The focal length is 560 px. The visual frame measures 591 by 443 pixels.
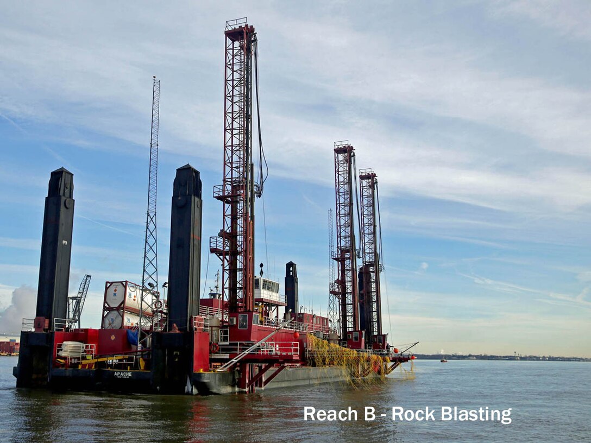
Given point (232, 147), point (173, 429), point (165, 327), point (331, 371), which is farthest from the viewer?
point (331, 371)

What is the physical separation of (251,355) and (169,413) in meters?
11.2

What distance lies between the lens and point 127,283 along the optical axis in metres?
52.2

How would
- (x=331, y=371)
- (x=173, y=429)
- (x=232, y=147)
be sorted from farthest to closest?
(x=331, y=371) → (x=232, y=147) → (x=173, y=429)

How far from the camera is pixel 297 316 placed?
76.3 m

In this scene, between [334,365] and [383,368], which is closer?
[334,365]

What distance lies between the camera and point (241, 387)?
4059 cm

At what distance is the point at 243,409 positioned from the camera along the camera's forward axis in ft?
105

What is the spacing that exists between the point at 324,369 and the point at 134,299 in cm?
2255

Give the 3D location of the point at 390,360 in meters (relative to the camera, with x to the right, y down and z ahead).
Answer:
(12.93, 18.94, 76.25)

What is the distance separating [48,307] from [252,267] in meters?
16.5

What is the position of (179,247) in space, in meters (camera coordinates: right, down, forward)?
(-8.38, 1.86, 40.38)

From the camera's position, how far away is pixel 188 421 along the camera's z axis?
89.0 feet

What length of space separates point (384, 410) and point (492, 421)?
6561 millimetres

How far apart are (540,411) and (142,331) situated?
30054 millimetres

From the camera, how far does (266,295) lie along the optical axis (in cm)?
7106

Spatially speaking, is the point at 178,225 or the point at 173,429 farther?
the point at 178,225

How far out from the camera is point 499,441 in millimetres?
25844

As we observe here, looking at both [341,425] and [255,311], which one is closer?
[341,425]

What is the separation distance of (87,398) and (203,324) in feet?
31.3

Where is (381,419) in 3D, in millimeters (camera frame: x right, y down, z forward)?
(4762, 10981, 30906)

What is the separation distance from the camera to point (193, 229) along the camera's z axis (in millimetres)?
40719

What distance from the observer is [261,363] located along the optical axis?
39.6 m
